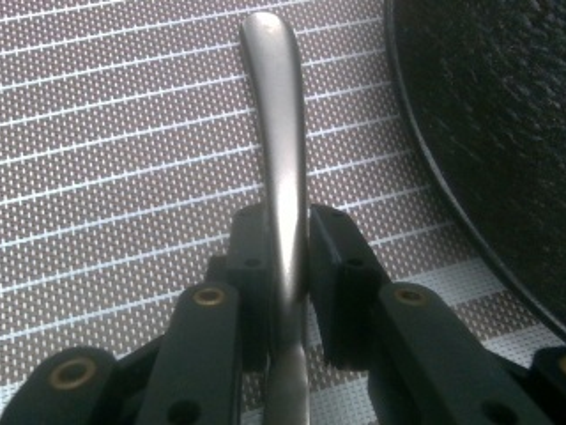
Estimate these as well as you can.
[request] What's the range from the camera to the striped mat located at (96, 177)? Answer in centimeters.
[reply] 11.0
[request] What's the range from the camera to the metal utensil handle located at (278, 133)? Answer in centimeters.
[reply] 10.6
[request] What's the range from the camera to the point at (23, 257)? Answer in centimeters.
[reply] 10.2
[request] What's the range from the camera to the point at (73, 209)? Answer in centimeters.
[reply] 10.7
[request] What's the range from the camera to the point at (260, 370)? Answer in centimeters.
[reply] 8.0
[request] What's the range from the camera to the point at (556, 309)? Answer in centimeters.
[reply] 9.6
